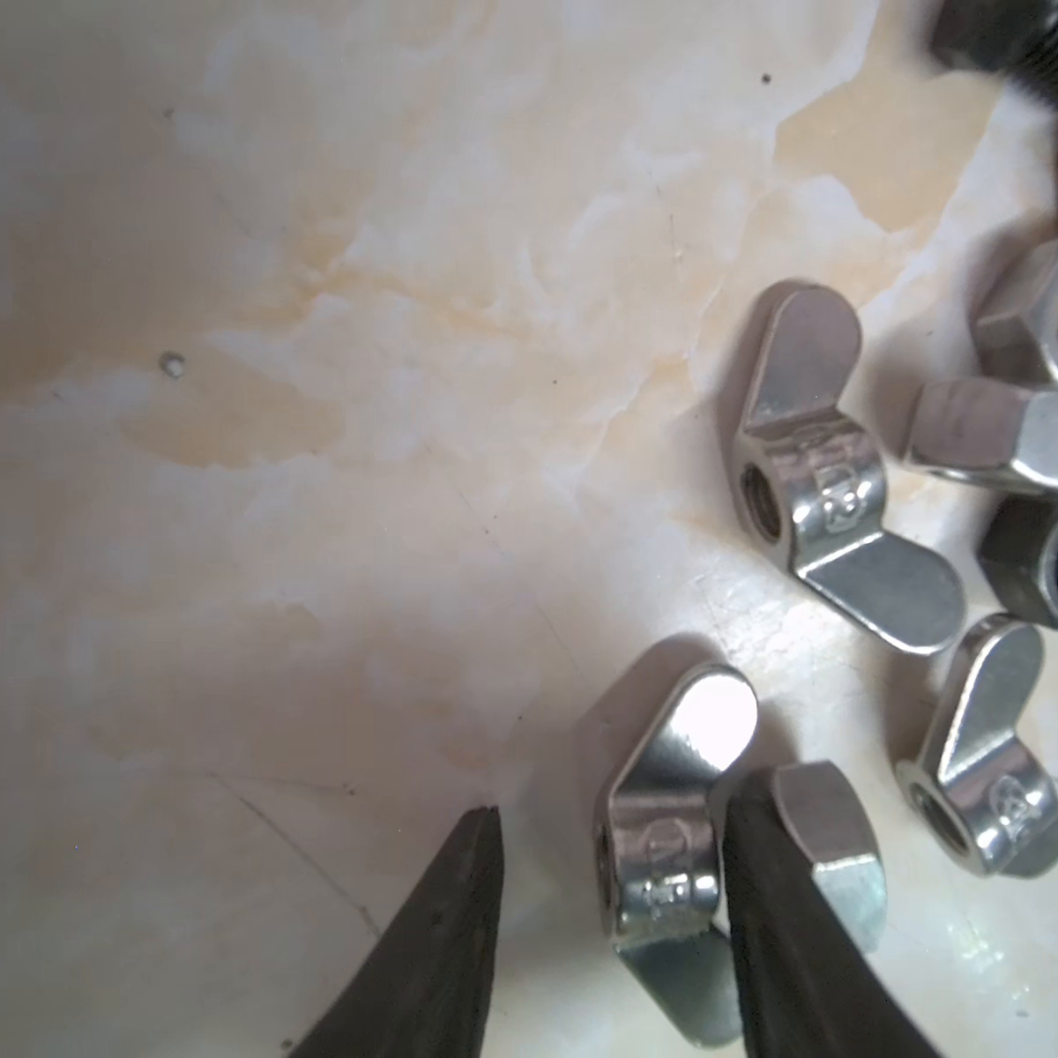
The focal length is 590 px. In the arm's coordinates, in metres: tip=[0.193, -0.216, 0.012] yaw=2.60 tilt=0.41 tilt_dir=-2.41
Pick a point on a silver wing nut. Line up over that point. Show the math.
Silver wing nut: at (655, 852)
Where the gripper would land: (602, 846)
Error right in the picture ≈ 0.007 m
Error up in the picture ≈ 0.003 m
Picture right, in the arm's axes = (cos(yaw), sin(yaw)) = (cos(2.60), sin(2.60)) = (-0.857, 0.516)
Picture up, in the arm's axes = (-sin(yaw), cos(yaw)) = (-0.516, -0.857)
Move = error right × picture right + error up × picture up = 0.007 × (-0.857, 0.516) + 0.003 × (-0.516, -0.857) = (-0.008, 0.001) m
New position = tip + move = (0.193, -0.216) + (-0.008, 0.001) = (0.185, -0.215) m
Distance to move = √((-0.008)² + 0.001²) = 0.008 m
Lined up already (within 0.02 m)? 0.008 < 0.02, so yes
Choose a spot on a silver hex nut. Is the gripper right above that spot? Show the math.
Silver hex nut: at (834, 843)
Where the gripper would land: (602, 846)
Error right in the picture ≈ 0.032 m
Error up in the picture ≈ 0.004 m
Picture right, in the arm's axes = (cos(yaw), sin(yaw)) = (cos(2.60), sin(2.60)) = (-0.857, 0.516)
Picture up, in the arm's axes = (-sin(yaw), cos(yaw)) = (-0.516, -0.857)
Move = error right × picture right + error up × picture up = 0.032 × (-0.857, 0.516) + 0.004 × (-0.516, -0.857) = (-0.029, 0.013) m
New position = tip + move = (0.193, -0.216) + (-0.029, 0.013) = (0.164, -0.203) m
Distance to move = √((-0.029)² + 0.013²) = 0.032 m
Lined up (within 0.02 m)? 0.032 ≥ 0.02, so no
